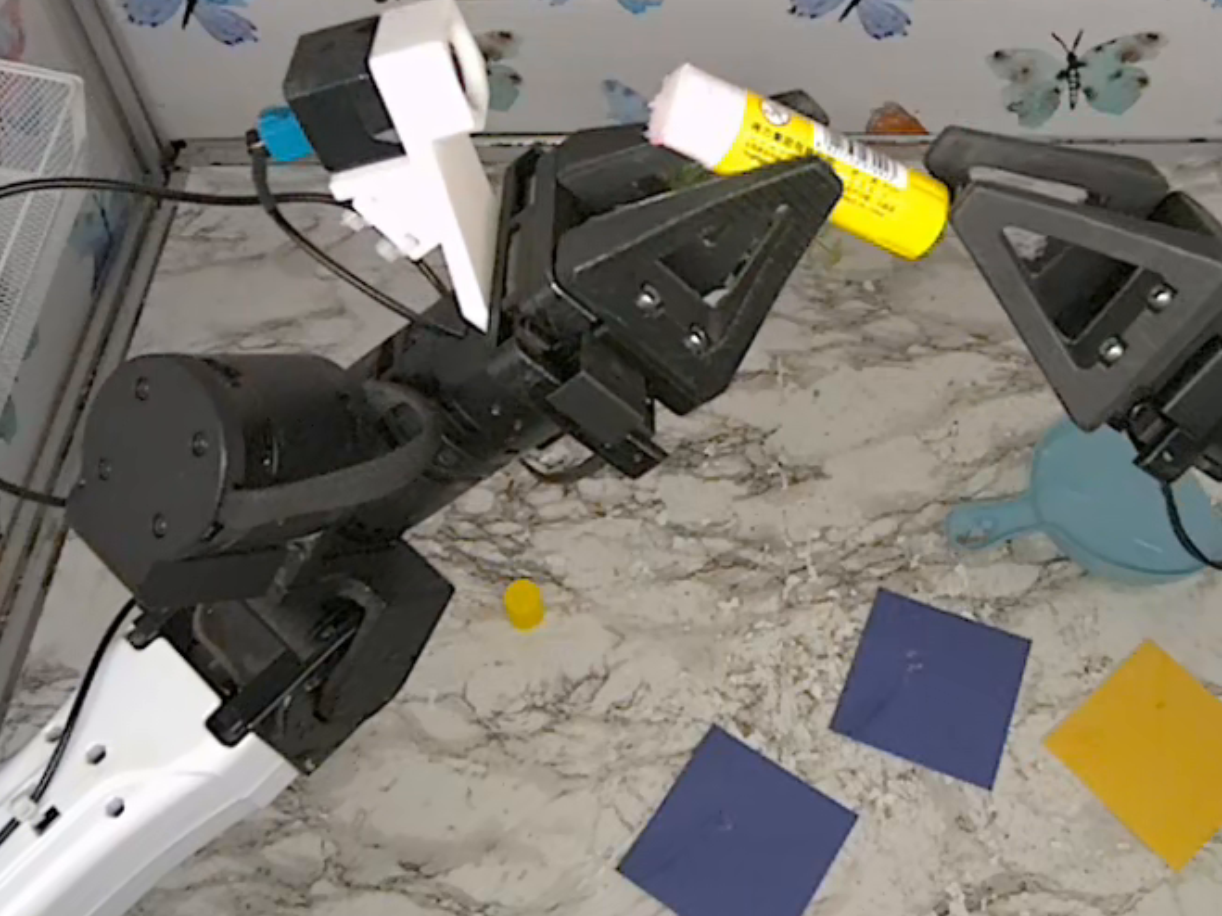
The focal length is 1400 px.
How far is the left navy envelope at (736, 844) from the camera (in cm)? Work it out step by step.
Physical size ≈ 11.0 cm
Endpoints: (660, 794), (811, 894)
Size in pixels = √((811 − 660)² + (894 − 794)²) = 181 px
Distance from the camera = focal length × physical size ÷ size in pixels = 1400 × 11.0 ÷ 181 = 85.1 cm
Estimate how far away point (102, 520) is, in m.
0.394
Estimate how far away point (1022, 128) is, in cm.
126.9
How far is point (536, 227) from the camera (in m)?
0.412
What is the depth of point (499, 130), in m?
1.264
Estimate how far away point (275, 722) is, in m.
0.444
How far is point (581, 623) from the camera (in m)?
0.956
